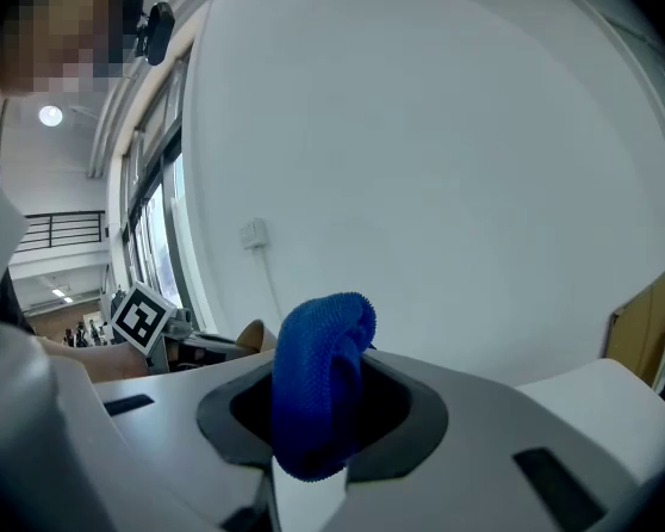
[request] Verify: point 213,152 has smaller depth from the camera than point 267,136.
[reply] nope
[request] From this vantage point, how far off is point 403,251, in inches?
[reply] 16.0
[request] depth from camera for point 286,315
Answer in inches.
[reply] 22.2
[request] Which is nearest the camera out of point 401,285 and point 186,234?
[reply] point 401,285
[request] Estimate the camera's range to point 321,204. Answer in inches.
[reply] 18.2
